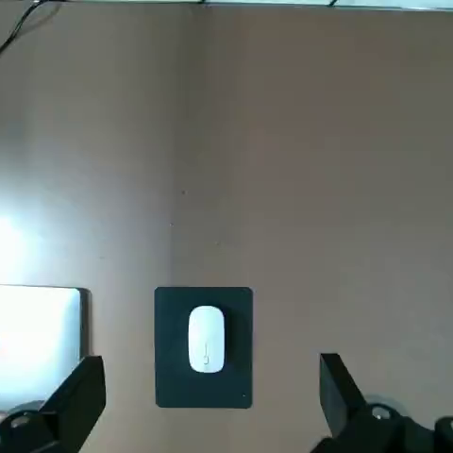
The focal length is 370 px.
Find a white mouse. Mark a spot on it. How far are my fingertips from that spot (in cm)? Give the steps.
Where the fingertips would meet: pixel (215, 356), depth ≈ 15.6 cm
White mouse: pixel (206, 326), depth ≈ 57.3 cm
Ahead = object depth - fingertip depth = 57.3 - 15.6 = 41.7 cm
Right of the fingertips ≈ -3.7 cm
Down from the fingertips ≈ 9.9 cm
Total distance = √(ahead² + right² + down²) = √(41.7² + (-3.7)² + 9.9²) = 43.0 cm
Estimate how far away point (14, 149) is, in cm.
60.4
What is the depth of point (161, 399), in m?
0.619
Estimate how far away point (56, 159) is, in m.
0.603
